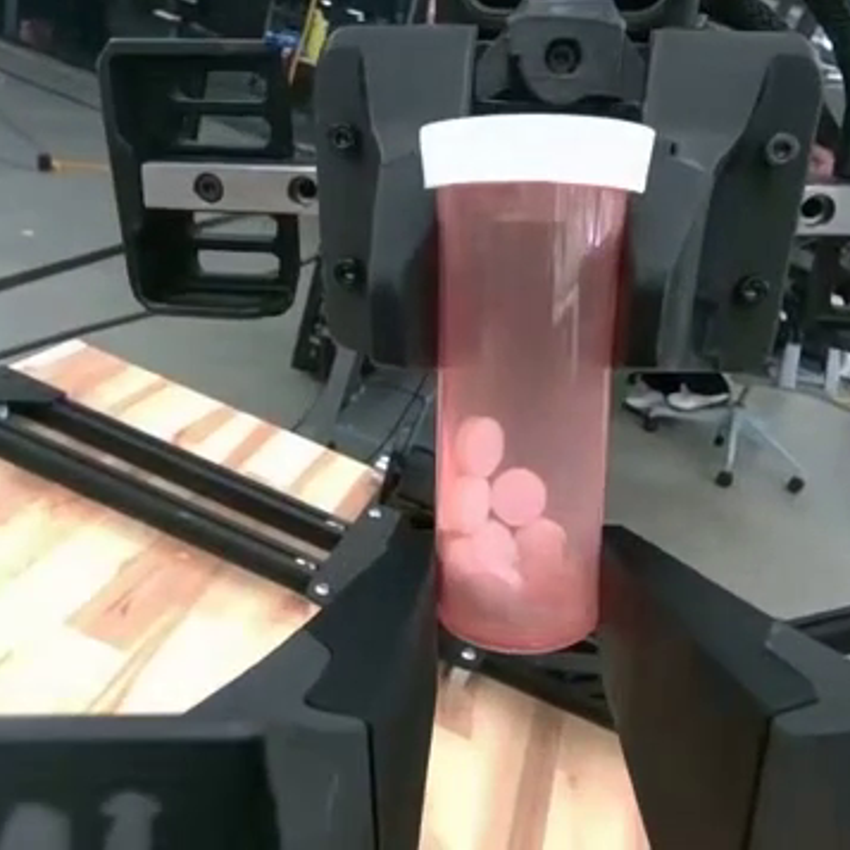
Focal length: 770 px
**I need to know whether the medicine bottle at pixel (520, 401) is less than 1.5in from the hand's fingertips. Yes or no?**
yes

